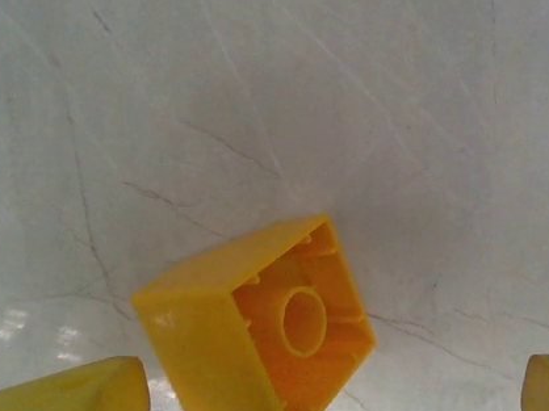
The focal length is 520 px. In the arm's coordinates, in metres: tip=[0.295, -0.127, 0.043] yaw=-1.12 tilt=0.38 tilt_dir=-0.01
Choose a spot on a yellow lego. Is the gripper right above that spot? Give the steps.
Yellow lego: pixel (256, 326)
Going straight down, the gripper lands at: (327, 365)
Gap right in the picture ≈ -0.013 m
Gap up in the picture ≈ 0.010 m
Picture right, in the arm's axes = (cos(yaw), sin(yaw)) = (cos(-1.12), sin(-1.12)) = (0.436, -0.900)
Picture up, in the arm's axes = (-sin(yaw), cos(yaw)) = (0.900, 0.436)
Move = gap right × picture right + gap up × picture up = -0.013 × (0.436, -0.900) + 0.010 × (0.900, 0.436) = (0.003, 0.016) m
New position = tip + move = (0.295, -0.127) + (0.003, 0.016) = (0.298, -0.111) m
Length of the move = √(0.003² + 0.016²) = 0.016 m
Lined up (within 0.02 m)? 0.016 < 0.02, so yes
